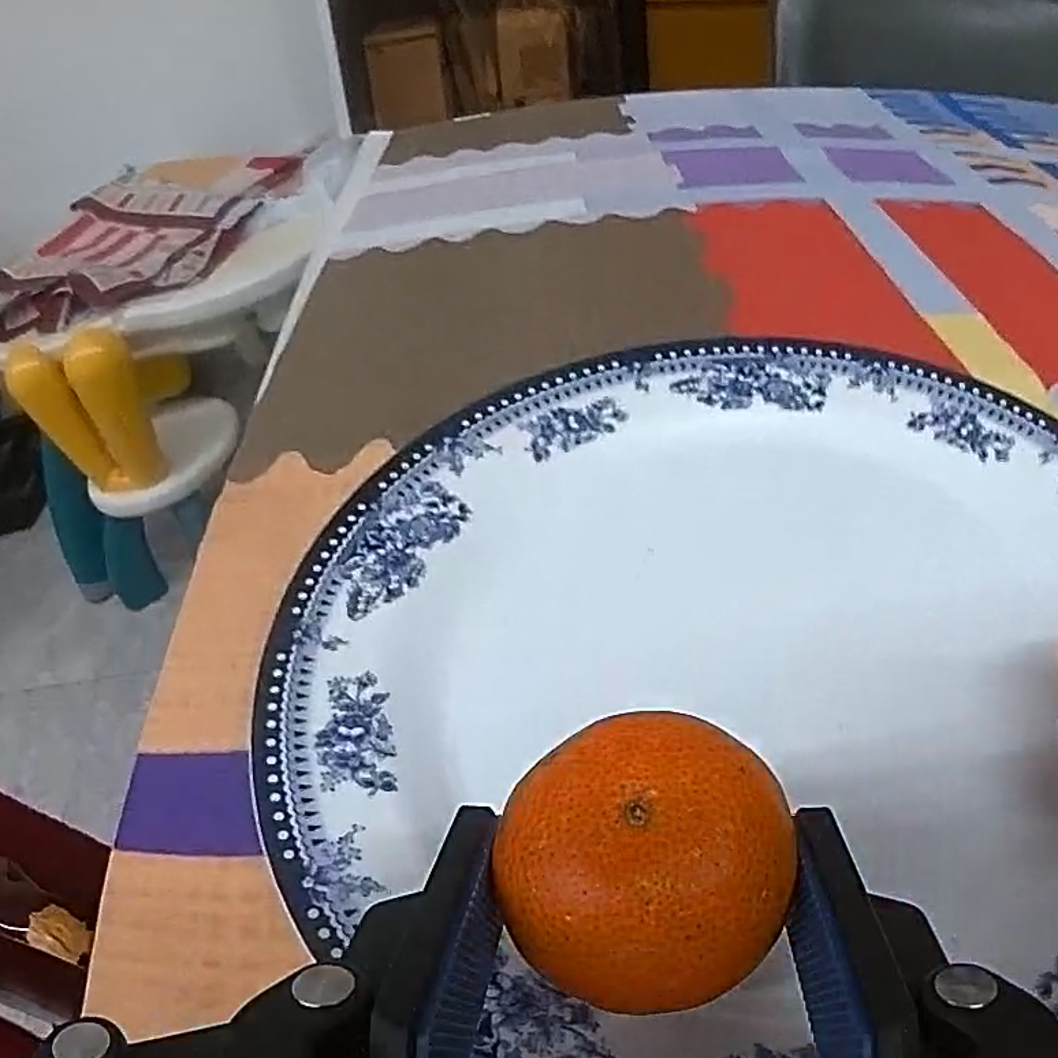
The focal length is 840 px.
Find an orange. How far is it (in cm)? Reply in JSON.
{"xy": [648, 844], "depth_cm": 9.3}
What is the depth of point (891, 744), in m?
0.157
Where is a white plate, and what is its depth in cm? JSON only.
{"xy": [838, 554], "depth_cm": 19.2}
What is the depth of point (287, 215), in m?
1.015
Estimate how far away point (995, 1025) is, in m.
0.068
